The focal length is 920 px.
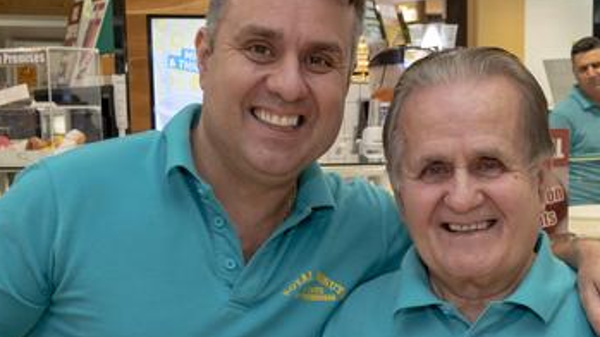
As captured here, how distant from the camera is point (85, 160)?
172 centimetres

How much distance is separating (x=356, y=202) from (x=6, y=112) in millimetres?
2664

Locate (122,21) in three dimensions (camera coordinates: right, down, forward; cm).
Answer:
(-116, -96, 616)

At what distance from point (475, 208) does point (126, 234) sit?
621mm

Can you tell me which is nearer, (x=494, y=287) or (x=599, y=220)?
(x=494, y=287)

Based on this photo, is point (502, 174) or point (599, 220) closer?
point (502, 174)

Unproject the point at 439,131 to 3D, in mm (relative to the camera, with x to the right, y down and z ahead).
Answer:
(222, -59, 1471)

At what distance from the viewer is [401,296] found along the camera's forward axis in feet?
5.04

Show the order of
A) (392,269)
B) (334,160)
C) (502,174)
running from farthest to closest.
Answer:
1. (334,160)
2. (392,269)
3. (502,174)

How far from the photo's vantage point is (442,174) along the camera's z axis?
1.48 m

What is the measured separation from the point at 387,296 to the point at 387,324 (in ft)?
0.21

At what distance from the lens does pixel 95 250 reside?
163cm

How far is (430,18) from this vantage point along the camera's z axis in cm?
1838

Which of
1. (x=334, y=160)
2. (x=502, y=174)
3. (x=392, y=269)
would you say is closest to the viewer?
(x=502, y=174)

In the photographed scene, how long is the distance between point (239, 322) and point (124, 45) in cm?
484

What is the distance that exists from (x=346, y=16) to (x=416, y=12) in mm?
18164

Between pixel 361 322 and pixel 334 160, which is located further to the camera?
pixel 334 160

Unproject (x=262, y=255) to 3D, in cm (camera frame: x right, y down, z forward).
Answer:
(-7, 16, 165)

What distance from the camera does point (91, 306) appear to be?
5.34 ft

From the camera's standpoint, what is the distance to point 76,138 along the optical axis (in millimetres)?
4214

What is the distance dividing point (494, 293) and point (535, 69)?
1684 cm

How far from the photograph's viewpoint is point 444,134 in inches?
57.7

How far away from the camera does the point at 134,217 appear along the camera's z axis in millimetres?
1665
